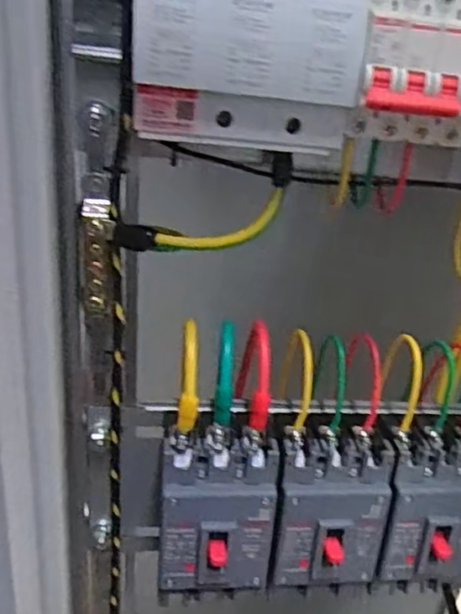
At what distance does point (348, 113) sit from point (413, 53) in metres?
0.043

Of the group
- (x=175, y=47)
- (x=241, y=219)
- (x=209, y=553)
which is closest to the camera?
(x=175, y=47)

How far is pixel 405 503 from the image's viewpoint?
0.418m

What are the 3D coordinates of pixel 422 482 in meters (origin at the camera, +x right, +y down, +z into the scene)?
(0.133, 0.122, 0.425)

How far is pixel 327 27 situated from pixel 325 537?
0.306m

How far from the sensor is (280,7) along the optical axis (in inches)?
12.24

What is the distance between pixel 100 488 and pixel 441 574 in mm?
266

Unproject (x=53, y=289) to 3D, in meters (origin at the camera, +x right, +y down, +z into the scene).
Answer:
(-0.056, -0.005, 0.208)

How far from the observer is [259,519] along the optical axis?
1.346ft

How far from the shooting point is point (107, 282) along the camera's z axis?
0.405 meters

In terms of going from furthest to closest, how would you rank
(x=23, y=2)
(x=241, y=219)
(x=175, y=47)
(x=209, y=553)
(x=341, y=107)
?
1. (x=241, y=219)
2. (x=209, y=553)
3. (x=341, y=107)
4. (x=175, y=47)
5. (x=23, y=2)

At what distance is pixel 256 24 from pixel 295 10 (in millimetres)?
20

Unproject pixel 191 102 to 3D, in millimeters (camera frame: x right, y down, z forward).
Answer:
(-19, -103, 336)

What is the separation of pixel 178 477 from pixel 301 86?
246 mm

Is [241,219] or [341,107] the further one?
[241,219]

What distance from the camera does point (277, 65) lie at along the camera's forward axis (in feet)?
1.040

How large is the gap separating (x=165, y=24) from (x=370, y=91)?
0.102m

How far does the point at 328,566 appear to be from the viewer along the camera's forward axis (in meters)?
0.424

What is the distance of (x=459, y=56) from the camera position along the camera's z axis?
0.319 metres

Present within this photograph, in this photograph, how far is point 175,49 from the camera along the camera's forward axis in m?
0.306

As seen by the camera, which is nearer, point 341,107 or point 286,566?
point 341,107

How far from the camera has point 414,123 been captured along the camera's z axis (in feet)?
1.157

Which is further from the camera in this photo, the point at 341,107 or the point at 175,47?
the point at 341,107
